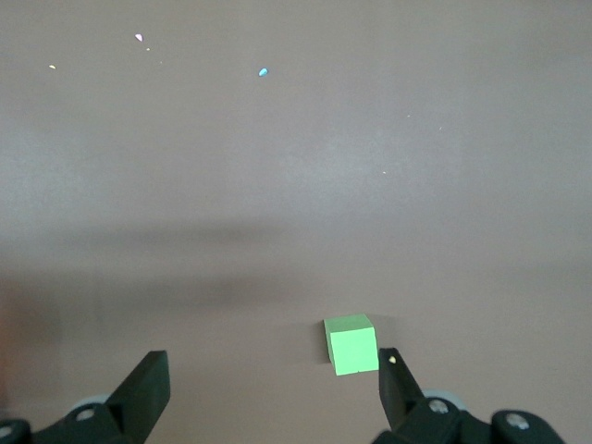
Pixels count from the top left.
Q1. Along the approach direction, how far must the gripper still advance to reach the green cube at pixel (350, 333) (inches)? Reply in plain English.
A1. The approach-axis offset between the TCP and the green cube at pixel (350, 333) is 11.7 in.

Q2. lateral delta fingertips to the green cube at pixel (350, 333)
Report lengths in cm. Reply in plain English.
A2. Measured sideways from the fingers, the position of the green cube at pixel (350, 333) is 8.2 cm to the right.

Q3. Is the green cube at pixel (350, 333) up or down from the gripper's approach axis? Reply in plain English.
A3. To aim directly at the green cube at pixel (350, 333), the end effector must shift, in its own frame, down.

